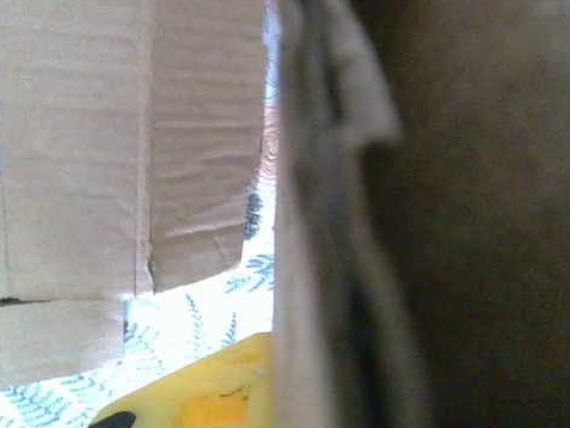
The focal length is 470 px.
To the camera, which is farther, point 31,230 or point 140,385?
point 140,385

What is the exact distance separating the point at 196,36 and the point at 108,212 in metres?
0.080

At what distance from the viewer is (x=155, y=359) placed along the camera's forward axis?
0.764 feet

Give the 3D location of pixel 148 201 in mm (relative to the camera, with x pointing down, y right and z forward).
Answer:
(-5, -55, 189)

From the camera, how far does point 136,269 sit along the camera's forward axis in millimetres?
205

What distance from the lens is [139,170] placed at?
0.595 ft

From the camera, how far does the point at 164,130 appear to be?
0.182 metres

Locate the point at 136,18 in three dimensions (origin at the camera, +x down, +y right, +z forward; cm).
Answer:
(-7.2, -5.5, 16.6)

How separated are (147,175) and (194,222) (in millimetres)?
34

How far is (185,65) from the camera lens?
18.1 cm

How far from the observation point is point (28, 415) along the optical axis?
21.8 cm

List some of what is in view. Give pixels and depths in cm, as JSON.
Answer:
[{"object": "flat cardboard sheet", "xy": [77, 103], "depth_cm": 16.9}]

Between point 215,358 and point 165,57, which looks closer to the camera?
point 215,358

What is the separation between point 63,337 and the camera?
8.29 inches

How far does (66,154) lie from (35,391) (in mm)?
114

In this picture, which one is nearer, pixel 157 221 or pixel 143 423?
pixel 143 423

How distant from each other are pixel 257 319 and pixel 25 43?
0.539 feet

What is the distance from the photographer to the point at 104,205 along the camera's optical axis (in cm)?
18.9
